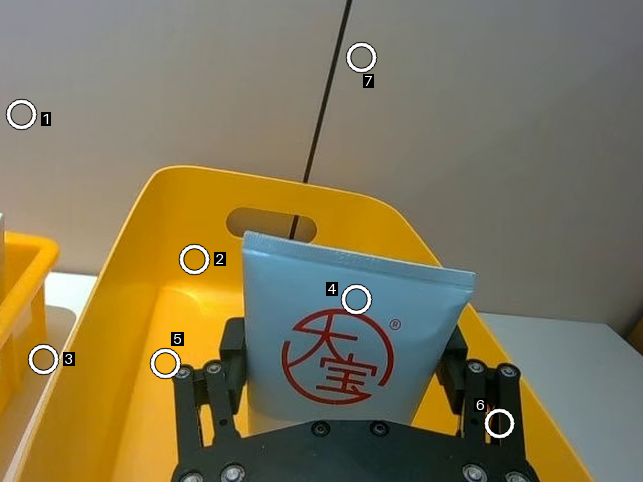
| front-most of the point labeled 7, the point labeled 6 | The point labeled 6 |
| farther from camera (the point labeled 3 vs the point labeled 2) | The point labeled 2 |
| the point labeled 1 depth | 308 mm |
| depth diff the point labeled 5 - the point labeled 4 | 174 mm |
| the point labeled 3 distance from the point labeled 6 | 294 mm |
